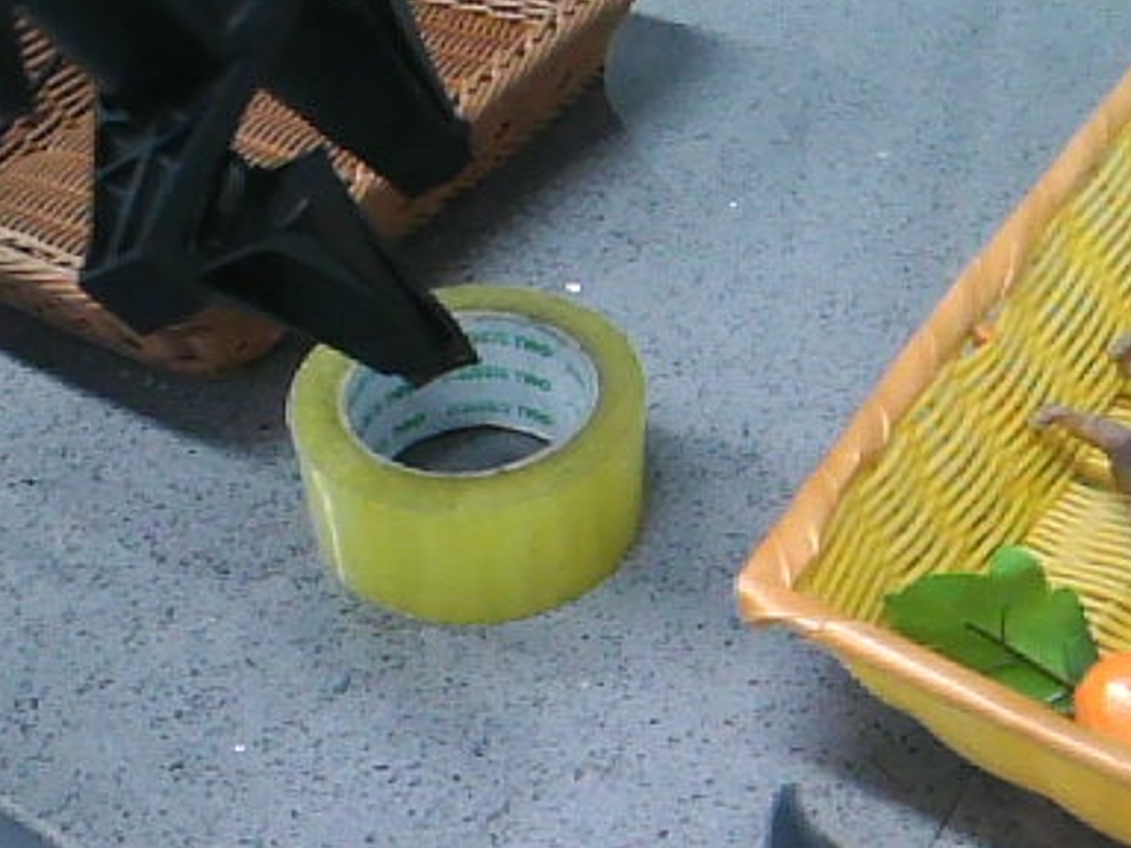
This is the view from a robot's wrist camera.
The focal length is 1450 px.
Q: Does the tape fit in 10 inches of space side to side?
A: yep
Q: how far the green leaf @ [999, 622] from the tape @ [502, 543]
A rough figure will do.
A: 5 inches
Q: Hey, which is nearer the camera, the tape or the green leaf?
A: the green leaf
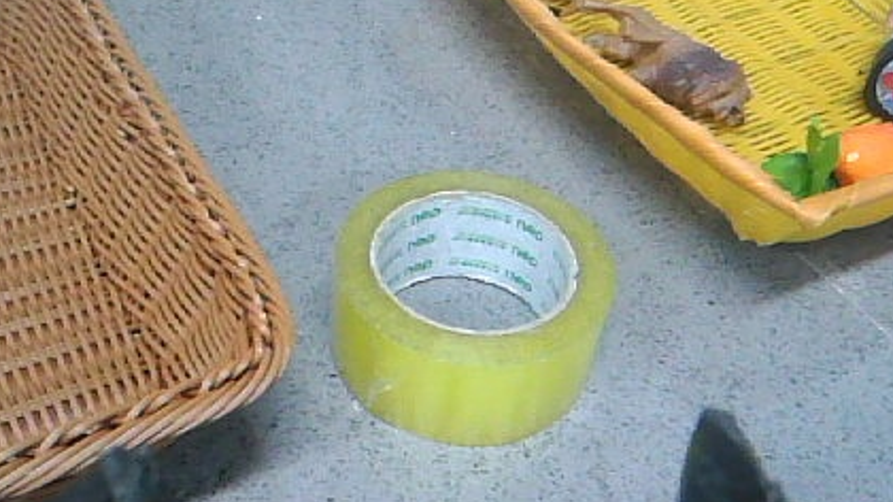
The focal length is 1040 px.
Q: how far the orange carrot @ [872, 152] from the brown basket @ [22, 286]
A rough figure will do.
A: 15 inches
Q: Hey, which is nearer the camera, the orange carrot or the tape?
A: the tape
